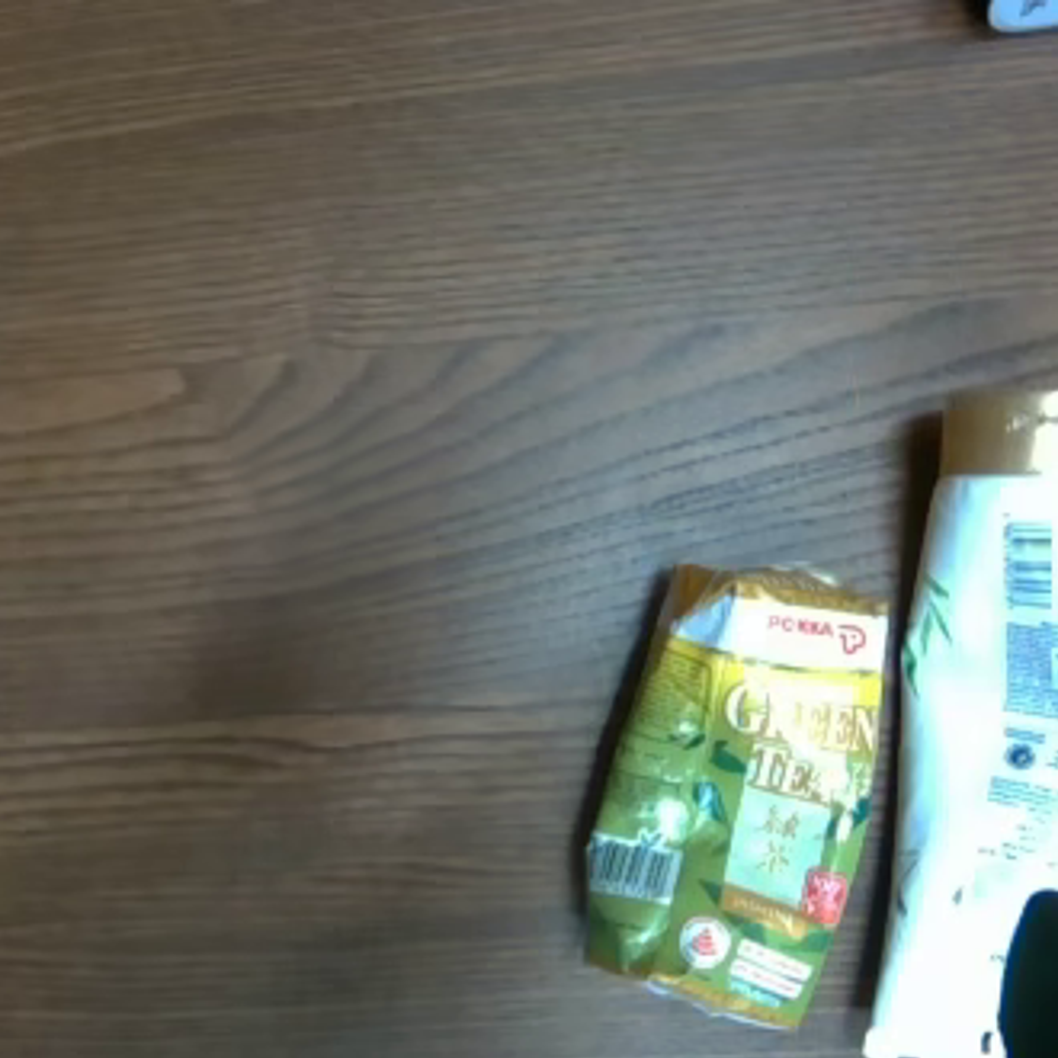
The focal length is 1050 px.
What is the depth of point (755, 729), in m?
0.305
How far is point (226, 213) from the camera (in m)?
0.367
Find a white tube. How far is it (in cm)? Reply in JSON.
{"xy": [1008, 719], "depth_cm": 31.0}
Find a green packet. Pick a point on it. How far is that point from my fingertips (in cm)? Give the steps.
Where the fingertips would meet: pixel (428, 950), depth ~ 9.5 cm
Green packet: pixel (726, 848), depth ~ 31.5 cm
Forward = object depth - fingertip depth = 31.5 - 9.5 = 22.0 cm
Right of the fingertips ~ 8.8 cm
Down from the fingertips ~ 4.7 cm
Straight-line distance = sqrt(forward**2 + right**2 + down**2) = sqrt(22.0**2 + 8.8**2 + 4.7**2) = 24.2 cm
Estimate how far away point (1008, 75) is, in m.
0.355
